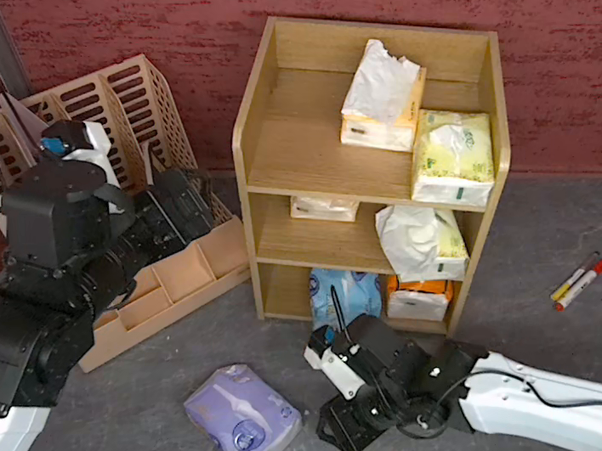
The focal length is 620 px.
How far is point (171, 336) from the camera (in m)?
1.002
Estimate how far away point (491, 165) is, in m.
0.733
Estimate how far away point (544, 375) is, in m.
0.553
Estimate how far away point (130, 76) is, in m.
1.035
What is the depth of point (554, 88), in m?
1.109
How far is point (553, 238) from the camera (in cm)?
114.7
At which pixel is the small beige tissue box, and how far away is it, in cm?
(327, 209), 90.7 cm
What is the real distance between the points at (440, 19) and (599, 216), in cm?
49.5
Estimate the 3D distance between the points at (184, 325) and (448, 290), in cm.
43.3
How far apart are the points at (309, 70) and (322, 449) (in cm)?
55.8
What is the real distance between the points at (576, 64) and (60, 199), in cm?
94.1
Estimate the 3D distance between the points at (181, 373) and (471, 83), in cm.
62.3
